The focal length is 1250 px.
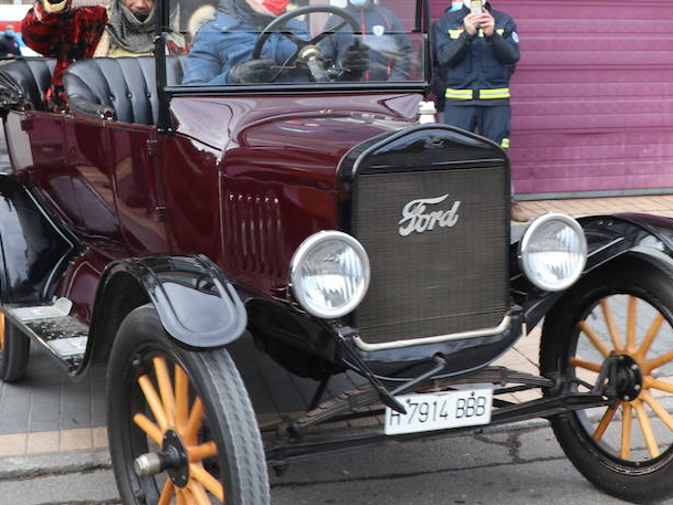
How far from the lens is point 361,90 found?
4500mm

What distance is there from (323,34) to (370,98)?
29 cm

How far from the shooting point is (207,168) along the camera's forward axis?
4.14 m

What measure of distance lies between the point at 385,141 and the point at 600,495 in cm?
140

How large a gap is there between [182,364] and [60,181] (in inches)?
97.0

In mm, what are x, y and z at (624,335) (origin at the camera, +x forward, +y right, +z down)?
(3935, 916, 267)

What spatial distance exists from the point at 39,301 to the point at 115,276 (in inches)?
55.8

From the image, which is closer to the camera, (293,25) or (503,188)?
(503,188)

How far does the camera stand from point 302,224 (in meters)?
3.69

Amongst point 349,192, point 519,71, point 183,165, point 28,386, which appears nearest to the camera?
point 349,192

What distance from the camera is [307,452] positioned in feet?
11.3

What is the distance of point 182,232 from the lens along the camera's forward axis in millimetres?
4380

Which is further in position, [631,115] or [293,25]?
[631,115]

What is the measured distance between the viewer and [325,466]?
4.48 m

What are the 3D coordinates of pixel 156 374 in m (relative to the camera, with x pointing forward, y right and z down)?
(3.53, -0.48, 0.33)

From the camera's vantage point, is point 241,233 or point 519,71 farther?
point 519,71

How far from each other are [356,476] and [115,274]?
44.2 inches

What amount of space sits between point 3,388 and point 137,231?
112 centimetres

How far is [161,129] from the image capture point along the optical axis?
14.5 ft

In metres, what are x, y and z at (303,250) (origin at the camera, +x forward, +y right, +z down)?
(3.41, -0.09, -0.01)

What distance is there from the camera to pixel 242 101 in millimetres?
4340

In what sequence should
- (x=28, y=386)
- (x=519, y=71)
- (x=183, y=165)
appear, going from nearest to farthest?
(x=183, y=165) → (x=28, y=386) → (x=519, y=71)

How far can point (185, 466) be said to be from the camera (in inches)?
135
